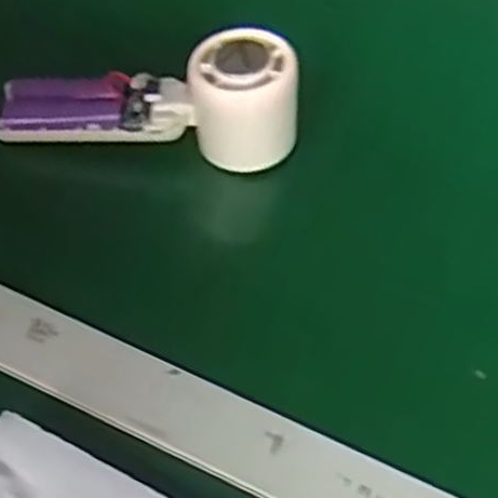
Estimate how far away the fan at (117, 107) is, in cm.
45.7
